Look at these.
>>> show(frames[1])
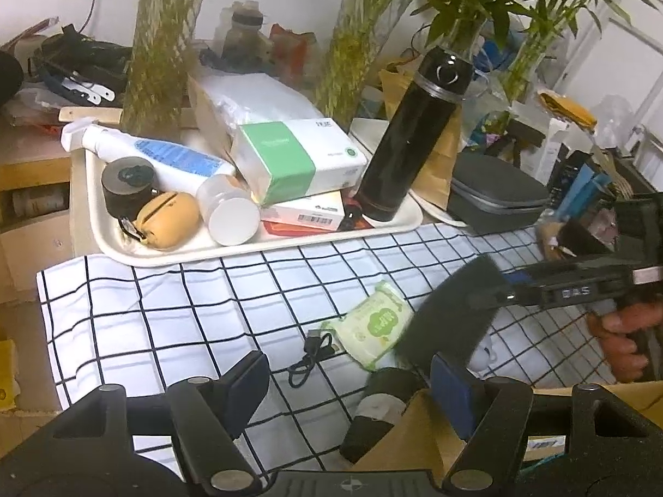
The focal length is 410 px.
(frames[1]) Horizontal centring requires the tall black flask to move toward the left.
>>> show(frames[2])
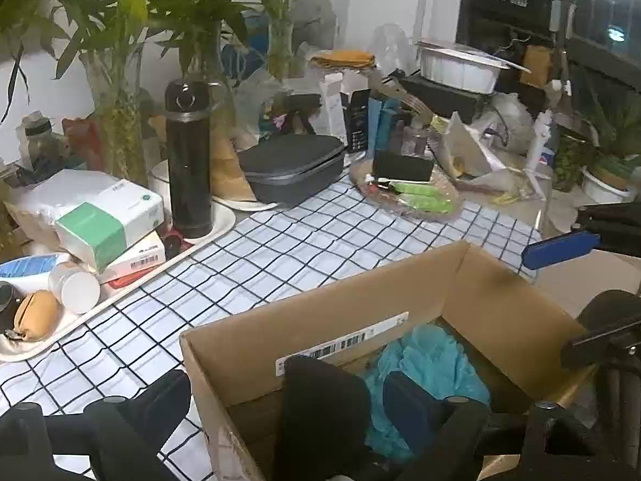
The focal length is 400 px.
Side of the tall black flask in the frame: left.
